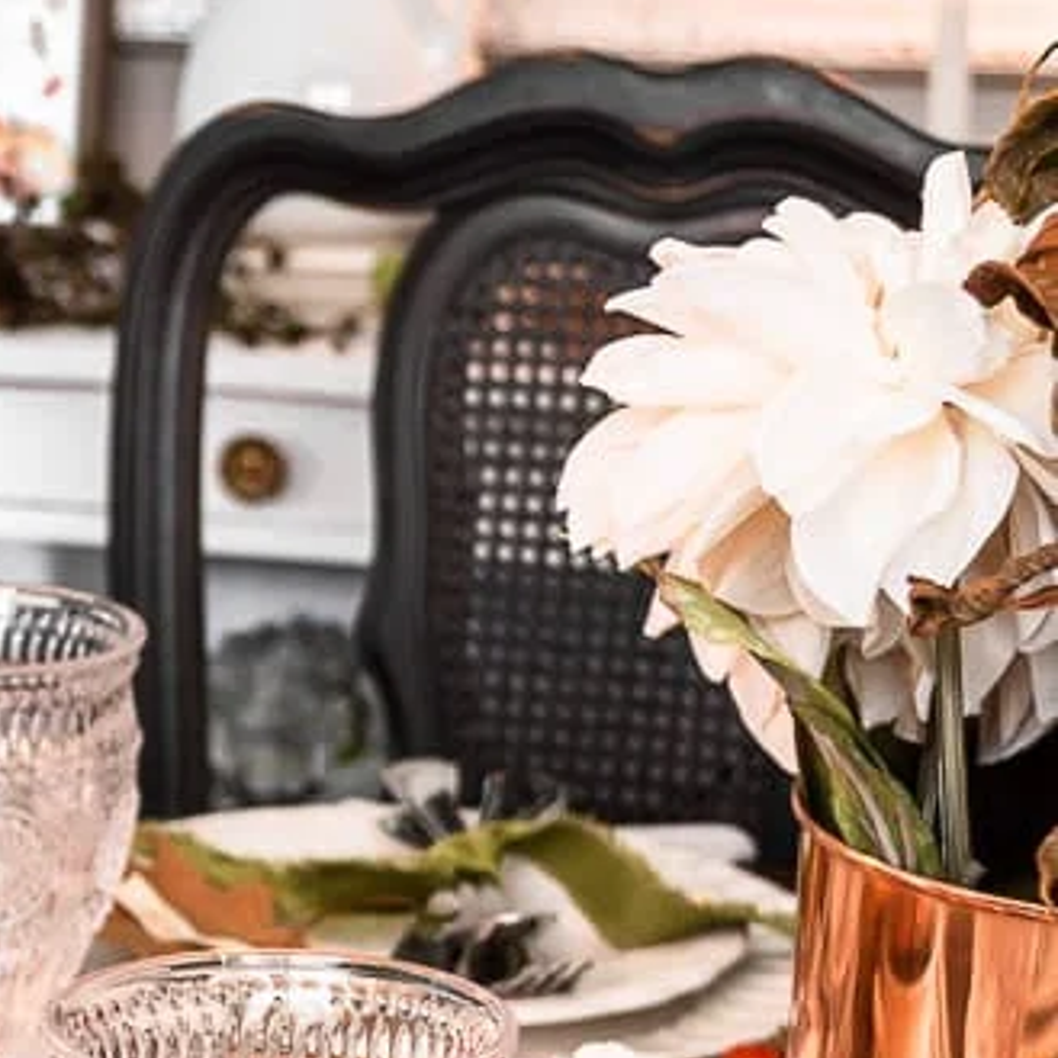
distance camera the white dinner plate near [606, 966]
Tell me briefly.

I'd say 151 centimeters.

